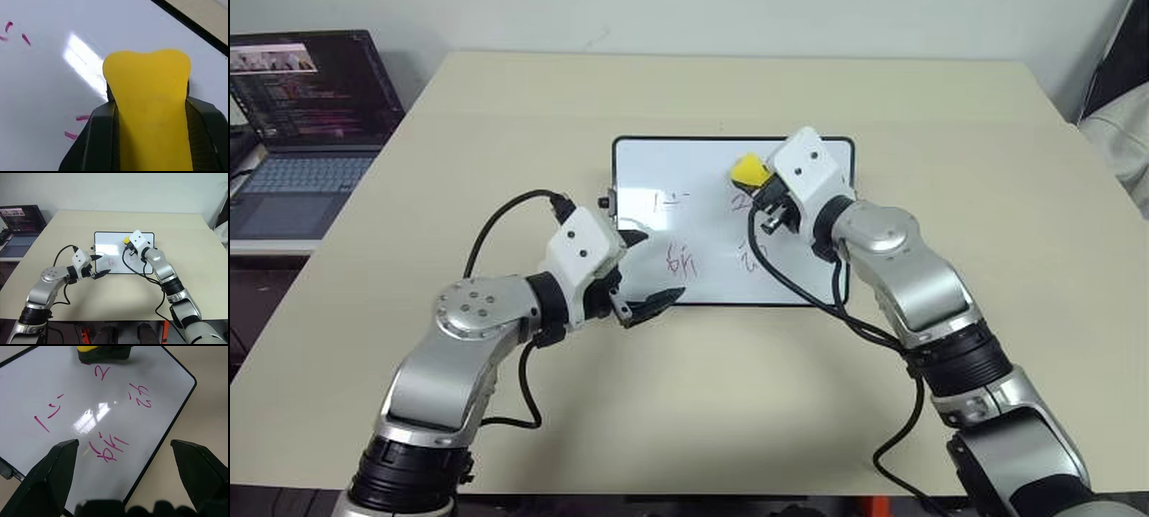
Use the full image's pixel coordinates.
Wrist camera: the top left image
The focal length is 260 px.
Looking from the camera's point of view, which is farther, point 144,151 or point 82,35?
point 82,35

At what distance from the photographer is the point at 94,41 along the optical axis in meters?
0.138

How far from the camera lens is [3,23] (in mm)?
153

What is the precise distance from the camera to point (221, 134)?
0.070 metres

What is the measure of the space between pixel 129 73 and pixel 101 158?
0.142 feet

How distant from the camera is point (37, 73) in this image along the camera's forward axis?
0.454 feet

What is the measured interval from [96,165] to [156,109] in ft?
0.124

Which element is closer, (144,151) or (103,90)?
(144,151)

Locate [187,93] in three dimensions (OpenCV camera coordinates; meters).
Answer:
(0.028, 0.003, 0.101)

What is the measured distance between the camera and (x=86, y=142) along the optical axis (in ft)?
0.237

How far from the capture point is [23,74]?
0.139 m

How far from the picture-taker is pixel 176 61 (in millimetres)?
101

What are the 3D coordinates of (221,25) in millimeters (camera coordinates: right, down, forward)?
(56, -31, 135)

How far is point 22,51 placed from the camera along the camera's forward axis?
14.4 cm

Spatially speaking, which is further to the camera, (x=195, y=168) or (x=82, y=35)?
(x=82, y=35)

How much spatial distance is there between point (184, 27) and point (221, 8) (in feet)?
0.095

